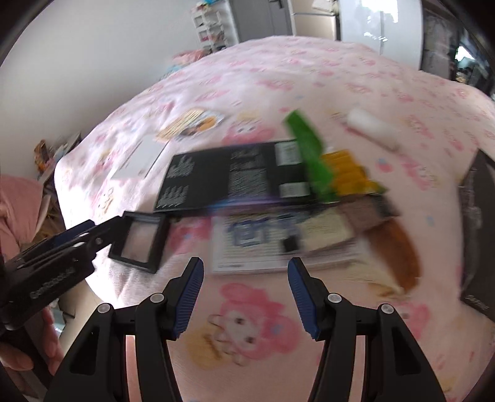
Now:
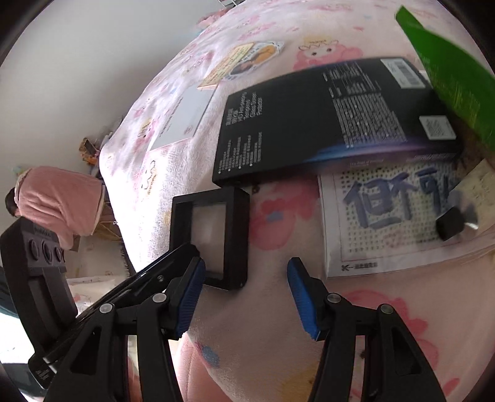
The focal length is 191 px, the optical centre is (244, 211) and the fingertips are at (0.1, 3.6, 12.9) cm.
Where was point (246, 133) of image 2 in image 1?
[179, 184]
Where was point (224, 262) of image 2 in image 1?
[148, 256]
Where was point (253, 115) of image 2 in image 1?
[185, 174]
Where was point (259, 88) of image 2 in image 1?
[193, 155]
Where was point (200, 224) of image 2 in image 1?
[136, 233]
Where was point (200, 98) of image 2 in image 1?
[154, 149]
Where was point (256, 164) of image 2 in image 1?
[179, 205]
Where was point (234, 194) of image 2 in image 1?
[164, 219]
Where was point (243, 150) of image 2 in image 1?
[174, 195]
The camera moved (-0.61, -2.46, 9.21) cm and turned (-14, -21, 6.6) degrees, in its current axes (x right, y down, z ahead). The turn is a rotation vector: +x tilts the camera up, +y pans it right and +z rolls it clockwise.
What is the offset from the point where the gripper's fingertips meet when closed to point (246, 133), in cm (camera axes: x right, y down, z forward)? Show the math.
In image 1: (179, 184)
Lens distortion: small
Corrected for the turn = (179, 184) rotated by (14, 21, -6.6) degrees = (244, 140)
Parallax in y = 140 - 133 = 7 px, too small to triangulate
Depth by eye ≈ 13.4 cm
Right of the camera ≈ 0.1 cm
Down from the camera ≈ -5.8 cm
Offset = (right, down, depth) - fingertips = (0.1, -5.8, 13.4) - (0.1, 3.6, 12.9) = (0.0, -9.4, 0.5) cm
If I closed now, would that point be between the fingertips? no
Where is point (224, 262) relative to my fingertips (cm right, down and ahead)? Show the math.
In image 1: (148, 256)
Lens distortion: too large to triangulate
Depth by eye ≈ 11.9 cm
Right of the camera = (x - centre x) * depth / focal length = (224 - 244) * 11.9 / 191 = -1.2 cm
Down from the camera = (y - centre y) * depth / focal length = (262 - 211) * 11.9 / 191 = 3.2 cm
Offset = (right, down, depth) - fingertips = (-1.2, 3.2, 11.9) - (0.1, 3.6, 12.9) = (-1.3, -0.4, -1.0) cm
If I closed now, would that point be between the fingertips? yes
